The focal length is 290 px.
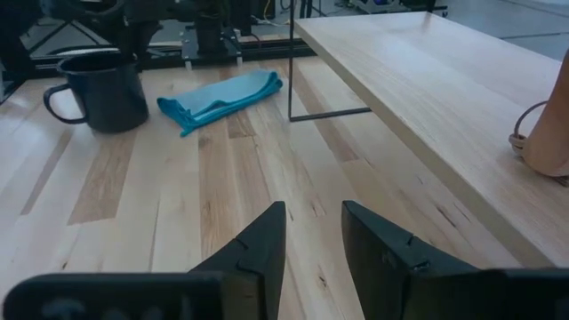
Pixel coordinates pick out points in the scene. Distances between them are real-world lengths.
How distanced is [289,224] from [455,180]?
0.185 m

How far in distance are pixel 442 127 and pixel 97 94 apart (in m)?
0.409

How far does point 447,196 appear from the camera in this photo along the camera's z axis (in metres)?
0.330

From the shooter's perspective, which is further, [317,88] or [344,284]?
[317,88]

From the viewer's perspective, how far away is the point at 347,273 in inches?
10.09

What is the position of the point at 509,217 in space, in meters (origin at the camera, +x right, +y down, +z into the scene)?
(0.095, 0.023, 0.120)

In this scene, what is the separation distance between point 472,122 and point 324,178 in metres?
0.192

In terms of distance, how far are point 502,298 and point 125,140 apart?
17.74 inches

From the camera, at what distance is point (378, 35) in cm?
30.9

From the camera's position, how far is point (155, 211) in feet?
1.011

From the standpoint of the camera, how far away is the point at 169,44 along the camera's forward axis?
66.9cm

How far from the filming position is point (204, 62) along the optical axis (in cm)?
60.9

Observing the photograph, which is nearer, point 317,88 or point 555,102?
point 555,102

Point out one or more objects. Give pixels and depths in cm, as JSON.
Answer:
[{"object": "mug", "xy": [98, 89], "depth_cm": 37.7}]

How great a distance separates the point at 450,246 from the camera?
27.8cm

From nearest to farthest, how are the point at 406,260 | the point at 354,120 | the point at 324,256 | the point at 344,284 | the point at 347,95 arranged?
1. the point at 406,260
2. the point at 344,284
3. the point at 324,256
4. the point at 354,120
5. the point at 347,95

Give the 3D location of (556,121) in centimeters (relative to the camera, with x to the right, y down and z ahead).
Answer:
(11.9, -1.8, 12.6)

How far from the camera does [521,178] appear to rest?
5.45 inches
